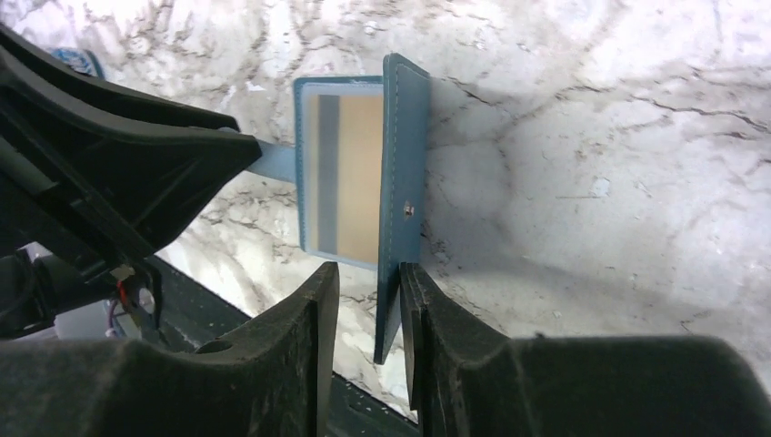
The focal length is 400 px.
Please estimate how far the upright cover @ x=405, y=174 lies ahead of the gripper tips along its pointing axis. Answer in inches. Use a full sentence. The forward offset of the upright cover @ x=405, y=174 from the gripper's fingertips along the gripper's pointing direction is 1.4 in.
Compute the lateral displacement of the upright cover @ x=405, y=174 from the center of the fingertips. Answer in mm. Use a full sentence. Taken left-right from the claw, the upright cover @ x=405, y=174 is located 14 mm right.
